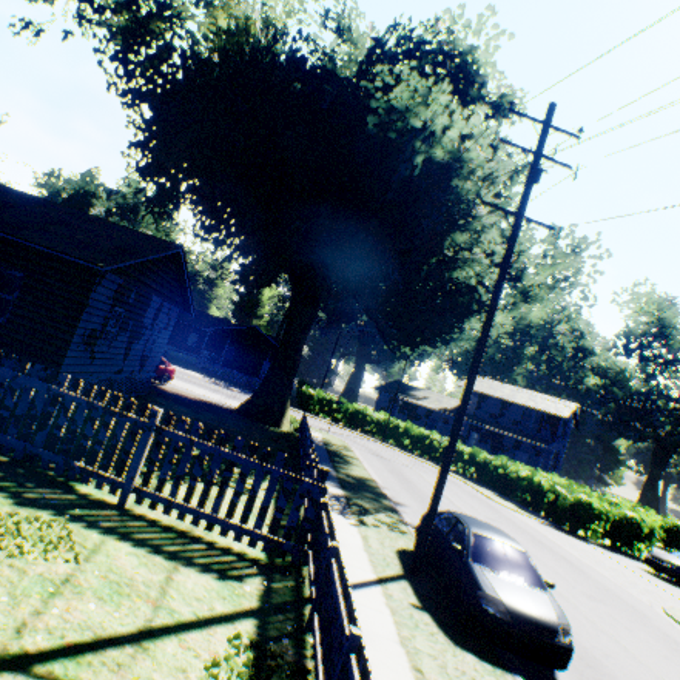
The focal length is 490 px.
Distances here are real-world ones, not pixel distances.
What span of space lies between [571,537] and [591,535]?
122 inches

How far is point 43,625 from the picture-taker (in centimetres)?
538

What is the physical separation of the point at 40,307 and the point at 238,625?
11.1 m

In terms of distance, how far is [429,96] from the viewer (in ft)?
63.7

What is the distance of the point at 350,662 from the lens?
5116 mm

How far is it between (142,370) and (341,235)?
36.2ft

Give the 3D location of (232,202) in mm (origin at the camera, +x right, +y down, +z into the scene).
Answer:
(-4789, -6061, 20800)

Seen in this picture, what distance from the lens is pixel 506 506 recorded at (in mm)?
31151

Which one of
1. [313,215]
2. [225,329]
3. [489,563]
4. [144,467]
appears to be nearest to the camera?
[489,563]

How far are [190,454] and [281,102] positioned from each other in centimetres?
1607

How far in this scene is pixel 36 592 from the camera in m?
5.85

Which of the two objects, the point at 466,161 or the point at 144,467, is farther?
the point at 466,161

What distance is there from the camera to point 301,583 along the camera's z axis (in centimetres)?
923

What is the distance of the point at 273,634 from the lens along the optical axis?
7191 millimetres

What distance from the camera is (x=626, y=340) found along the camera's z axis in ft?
270

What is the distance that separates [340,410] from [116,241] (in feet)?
113

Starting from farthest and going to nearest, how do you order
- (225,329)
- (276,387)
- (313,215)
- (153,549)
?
(225,329) > (276,387) > (313,215) > (153,549)

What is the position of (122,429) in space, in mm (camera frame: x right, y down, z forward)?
(-4336, 1750, 9495)

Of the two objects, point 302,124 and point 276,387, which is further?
point 276,387

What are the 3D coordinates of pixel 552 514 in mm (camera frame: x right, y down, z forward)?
(12218, 10043, 31687)

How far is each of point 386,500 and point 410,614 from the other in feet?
31.8

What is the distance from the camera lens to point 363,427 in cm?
4733

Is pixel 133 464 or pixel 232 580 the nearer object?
pixel 232 580
